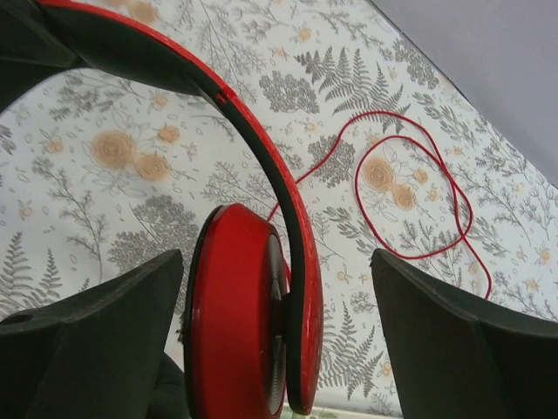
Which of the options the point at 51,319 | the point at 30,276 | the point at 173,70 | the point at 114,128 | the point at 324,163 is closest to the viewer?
the point at 51,319

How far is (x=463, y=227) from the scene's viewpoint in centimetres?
41.7

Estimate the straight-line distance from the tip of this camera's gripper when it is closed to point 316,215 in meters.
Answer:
0.229

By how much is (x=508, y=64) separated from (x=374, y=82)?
0.540 feet

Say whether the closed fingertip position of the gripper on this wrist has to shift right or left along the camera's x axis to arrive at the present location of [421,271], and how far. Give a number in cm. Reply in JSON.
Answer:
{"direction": "right", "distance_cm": 4.9}

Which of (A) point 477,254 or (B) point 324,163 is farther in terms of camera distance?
(A) point 477,254

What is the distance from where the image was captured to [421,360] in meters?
0.097

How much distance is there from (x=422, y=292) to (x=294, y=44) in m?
0.385

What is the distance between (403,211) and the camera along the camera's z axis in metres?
0.401

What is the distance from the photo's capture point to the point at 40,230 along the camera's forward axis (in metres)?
0.306

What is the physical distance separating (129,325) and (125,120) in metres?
0.299

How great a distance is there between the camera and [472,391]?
0.072 metres

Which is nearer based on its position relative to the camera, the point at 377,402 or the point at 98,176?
the point at 98,176

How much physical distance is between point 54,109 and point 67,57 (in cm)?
24.6

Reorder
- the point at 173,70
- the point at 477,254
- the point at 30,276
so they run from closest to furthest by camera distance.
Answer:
the point at 173,70 → the point at 30,276 → the point at 477,254

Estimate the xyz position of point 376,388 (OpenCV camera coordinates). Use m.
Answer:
(0.100, 0.181, 0.352)

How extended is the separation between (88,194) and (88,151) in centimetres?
4.3

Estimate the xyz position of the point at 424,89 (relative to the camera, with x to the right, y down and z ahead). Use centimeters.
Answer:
(18.9, -16.2, 44.4)

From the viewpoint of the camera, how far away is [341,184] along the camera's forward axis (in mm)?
388

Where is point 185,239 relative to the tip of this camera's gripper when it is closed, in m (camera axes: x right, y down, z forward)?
(-0.091, 0.007, 0.185)

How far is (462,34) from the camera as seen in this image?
428 mm

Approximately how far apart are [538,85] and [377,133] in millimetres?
205

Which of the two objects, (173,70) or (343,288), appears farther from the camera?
(343,288)

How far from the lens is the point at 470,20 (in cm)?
41.0

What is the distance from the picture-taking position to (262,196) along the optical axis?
363 millimetres

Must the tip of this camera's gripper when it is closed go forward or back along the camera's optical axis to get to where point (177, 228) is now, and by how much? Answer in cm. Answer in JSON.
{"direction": "forward", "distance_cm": 18.6}

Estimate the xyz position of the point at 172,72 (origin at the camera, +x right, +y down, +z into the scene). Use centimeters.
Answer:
(-3.8, -5.0, 12.1)
